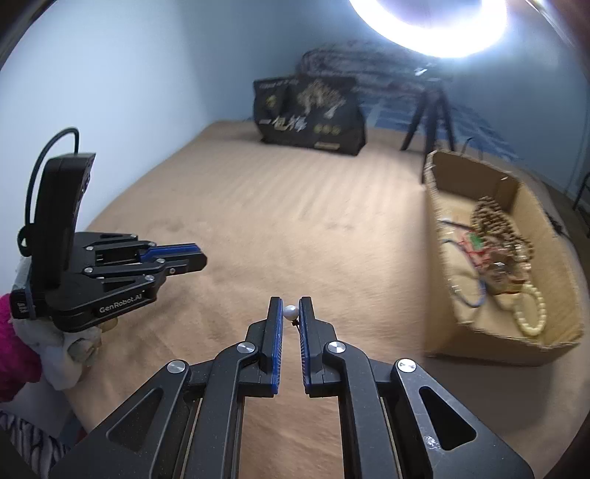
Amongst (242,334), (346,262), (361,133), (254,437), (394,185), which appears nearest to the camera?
(254,437)

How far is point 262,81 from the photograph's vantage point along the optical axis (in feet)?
1.269

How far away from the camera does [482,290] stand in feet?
0.523

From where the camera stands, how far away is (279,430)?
12.3 centimetres

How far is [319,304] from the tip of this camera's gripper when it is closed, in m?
0.069

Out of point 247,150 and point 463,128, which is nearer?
point 247,150

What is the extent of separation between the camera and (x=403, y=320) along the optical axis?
0.168 m

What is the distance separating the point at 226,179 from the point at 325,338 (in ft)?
1.148

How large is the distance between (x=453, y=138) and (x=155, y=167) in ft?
2.231

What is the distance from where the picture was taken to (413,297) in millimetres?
181

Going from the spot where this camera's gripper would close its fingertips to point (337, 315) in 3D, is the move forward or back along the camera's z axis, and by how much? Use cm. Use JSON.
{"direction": "forward", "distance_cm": 5.3}

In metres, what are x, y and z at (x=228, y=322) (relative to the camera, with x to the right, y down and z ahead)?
(-0.056, 0.069, 0.191)

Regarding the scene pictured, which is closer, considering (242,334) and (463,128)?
(242,334)

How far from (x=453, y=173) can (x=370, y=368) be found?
31.6cm

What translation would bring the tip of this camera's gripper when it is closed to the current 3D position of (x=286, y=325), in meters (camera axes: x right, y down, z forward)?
(-0.004, 0.031, 0.054)

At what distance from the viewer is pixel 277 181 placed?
345 millimetres

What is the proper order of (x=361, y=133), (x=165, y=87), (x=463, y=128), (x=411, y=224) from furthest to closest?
(x=463, y=128)
(x=165, y=87)
(x=361, y=133)
(x=411, y=224)

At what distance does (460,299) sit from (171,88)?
0.738m

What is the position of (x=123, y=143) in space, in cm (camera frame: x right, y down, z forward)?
(-40.2, -24.5, 39.6)

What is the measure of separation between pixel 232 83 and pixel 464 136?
0.796m

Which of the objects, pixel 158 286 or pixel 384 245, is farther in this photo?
pixel 384 245

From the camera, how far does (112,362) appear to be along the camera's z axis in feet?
0.534

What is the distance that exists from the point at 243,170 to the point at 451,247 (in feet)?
1.144

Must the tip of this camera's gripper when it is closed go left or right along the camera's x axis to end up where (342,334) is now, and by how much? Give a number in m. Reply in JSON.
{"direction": "right", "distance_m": 0.041}

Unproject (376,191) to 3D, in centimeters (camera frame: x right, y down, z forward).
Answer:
(12.2, -7.6, 29.8)

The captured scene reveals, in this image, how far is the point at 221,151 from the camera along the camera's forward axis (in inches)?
18.82

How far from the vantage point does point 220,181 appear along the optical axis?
0.371 m
